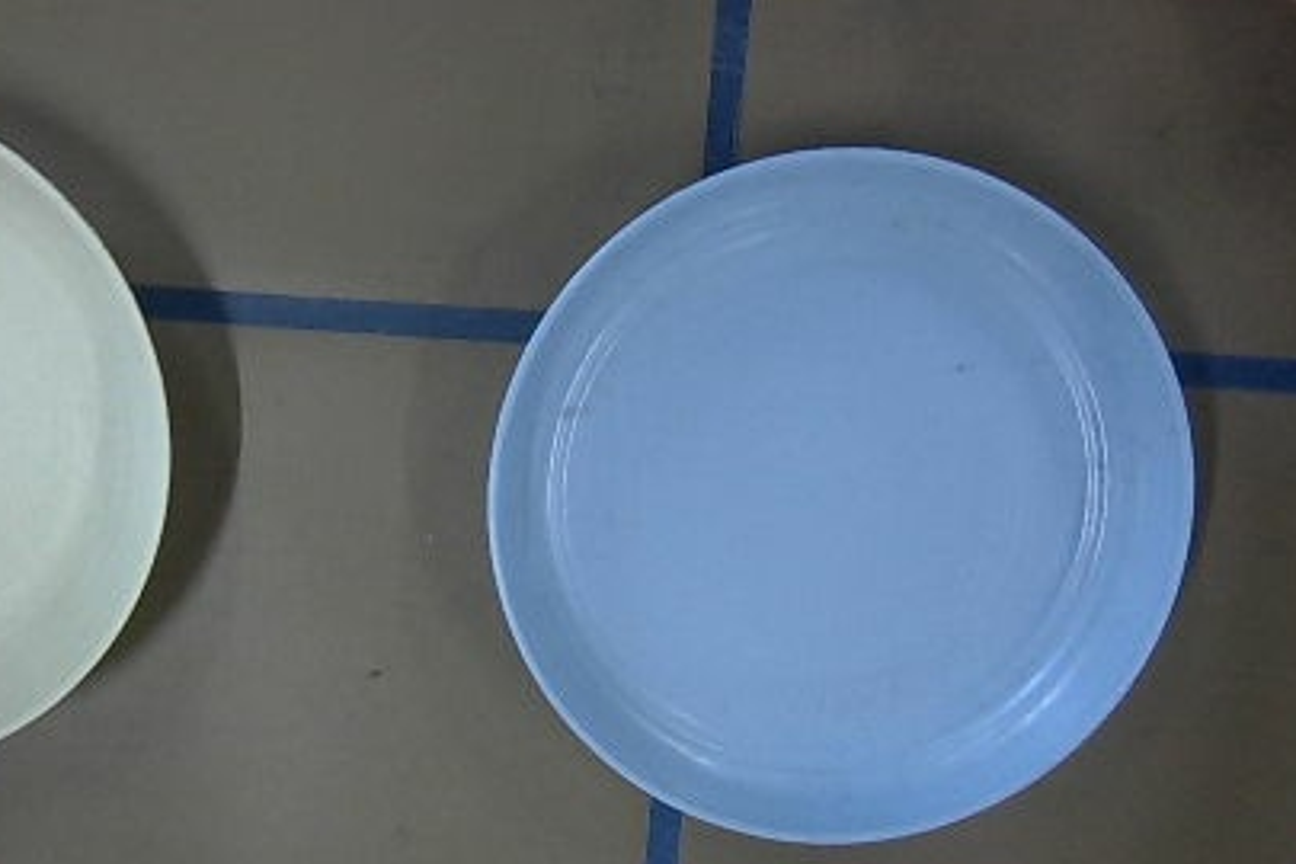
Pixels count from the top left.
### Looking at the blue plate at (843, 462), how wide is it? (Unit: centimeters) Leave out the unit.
20.3

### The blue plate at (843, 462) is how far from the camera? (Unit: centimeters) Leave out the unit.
44.4

